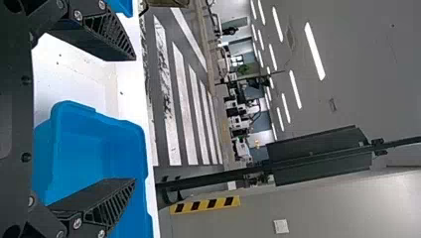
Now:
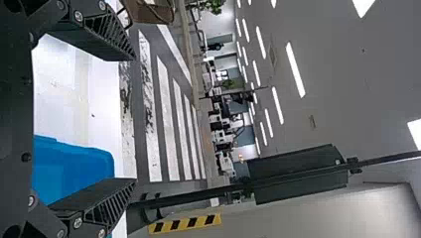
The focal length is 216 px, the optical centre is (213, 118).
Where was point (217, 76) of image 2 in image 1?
[233, 62]
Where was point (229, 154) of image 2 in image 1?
[246, 140]
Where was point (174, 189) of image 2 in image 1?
[193, 173]
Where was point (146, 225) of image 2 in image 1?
[167, 206]
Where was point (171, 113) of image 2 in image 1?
[188, 99]
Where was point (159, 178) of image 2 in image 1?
[178, 162]
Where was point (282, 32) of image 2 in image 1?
[301, 13]
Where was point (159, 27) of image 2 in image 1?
[174, 12]
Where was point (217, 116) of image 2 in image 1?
[233, 102]
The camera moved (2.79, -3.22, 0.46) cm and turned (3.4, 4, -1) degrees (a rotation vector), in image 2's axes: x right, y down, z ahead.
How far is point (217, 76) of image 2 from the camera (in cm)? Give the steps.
Match in image 1: (233, 62)
Lens distortion: small
Corrected for the turn = (233, 62) rotated by (-3.4, -4, 1) degrees = (219, 76)
Shift in x = 219 - 217 = 2 px, too small to triangulate
Estimated depth ≈ 840.4 cm
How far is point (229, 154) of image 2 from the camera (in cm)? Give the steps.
Match in image 1: (246, 140)
Lens distortion: small
Corrected for the turn = (246, 140) rotated by (-3.4, -4, 1) degrees = (230, 153)
Shift in x = 230 - 229 = 1 px, too small to triangulate
Estimated depth ≈ 964.5 cm
